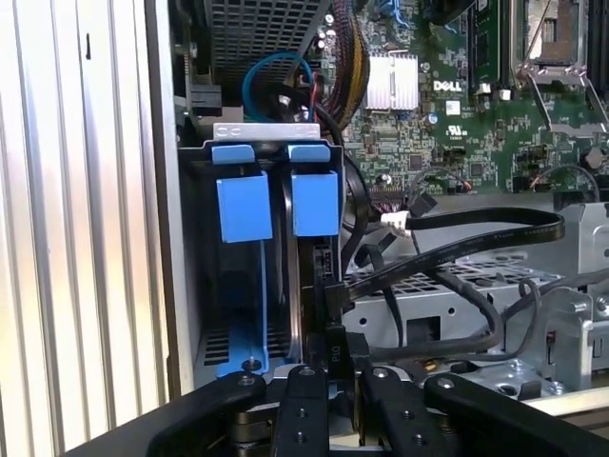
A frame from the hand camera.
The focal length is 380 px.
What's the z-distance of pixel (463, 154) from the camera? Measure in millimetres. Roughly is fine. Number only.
311
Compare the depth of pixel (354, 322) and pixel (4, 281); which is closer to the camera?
pixel (354, 322)
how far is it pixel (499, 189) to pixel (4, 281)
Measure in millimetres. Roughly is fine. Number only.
404
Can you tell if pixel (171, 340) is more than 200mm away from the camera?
nope
